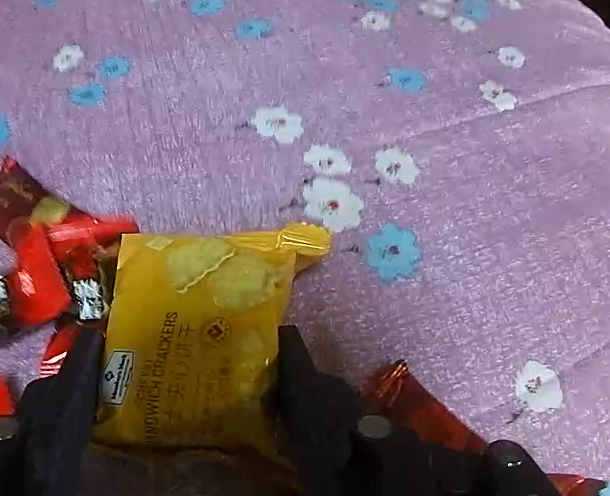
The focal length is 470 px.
measured distance the surface at (257, 189) to the dark maroon chocolate bar wrapper at (9, 199): 10.8cm
farther from lens, the surface at (38, 310) or the surface at (174, 61): the surface at (174, 61)
farther object (the surface at (406, 153) | the surface at (204, 353)): the surface at (406, 153)
